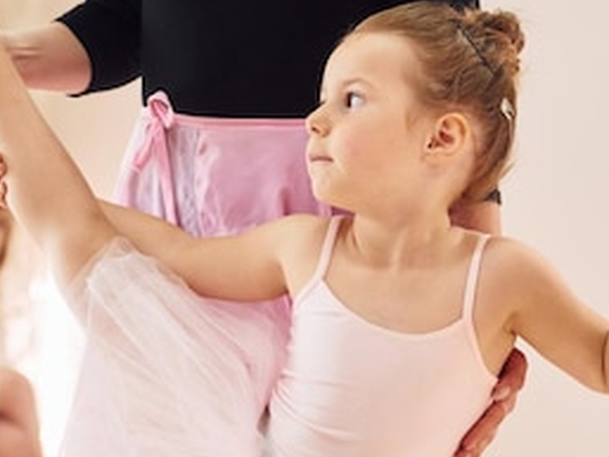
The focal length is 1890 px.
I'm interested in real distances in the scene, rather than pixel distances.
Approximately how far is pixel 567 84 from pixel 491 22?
3426 millimetres

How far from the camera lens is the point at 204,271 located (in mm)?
1821

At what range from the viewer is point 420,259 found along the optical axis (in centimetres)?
173

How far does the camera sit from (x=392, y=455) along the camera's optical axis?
5.61 feet

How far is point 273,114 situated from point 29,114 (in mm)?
240

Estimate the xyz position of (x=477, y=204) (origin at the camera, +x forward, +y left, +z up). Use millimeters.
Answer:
(1837, -168, 23)

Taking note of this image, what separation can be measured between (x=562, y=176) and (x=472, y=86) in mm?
3460

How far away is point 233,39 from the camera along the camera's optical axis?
1.84m

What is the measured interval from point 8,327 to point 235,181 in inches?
121

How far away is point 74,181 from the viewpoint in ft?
5.90

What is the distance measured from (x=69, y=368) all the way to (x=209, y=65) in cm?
331

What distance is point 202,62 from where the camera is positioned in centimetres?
186

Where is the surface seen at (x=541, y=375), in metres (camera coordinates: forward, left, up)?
(5.22, -0.65, -0.41)

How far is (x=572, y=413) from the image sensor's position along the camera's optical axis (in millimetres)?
5161

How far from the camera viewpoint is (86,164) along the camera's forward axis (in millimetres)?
5416

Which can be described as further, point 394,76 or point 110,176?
point 110,176

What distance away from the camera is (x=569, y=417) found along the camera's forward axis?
5.17 meters

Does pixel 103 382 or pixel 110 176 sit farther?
pixel 110 176

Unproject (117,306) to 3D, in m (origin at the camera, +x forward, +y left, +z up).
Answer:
(1.76, 0.17, -0.07)

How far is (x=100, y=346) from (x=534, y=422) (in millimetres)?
3509
